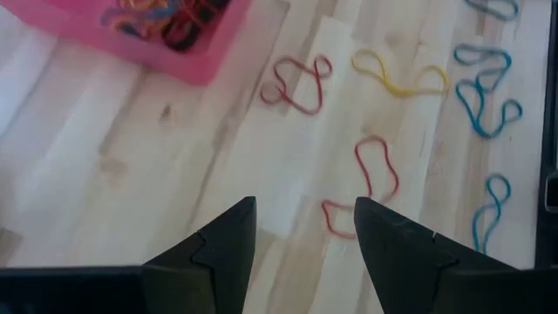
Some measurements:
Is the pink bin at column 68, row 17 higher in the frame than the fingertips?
Yes.
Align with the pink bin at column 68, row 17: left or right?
Easy: left.
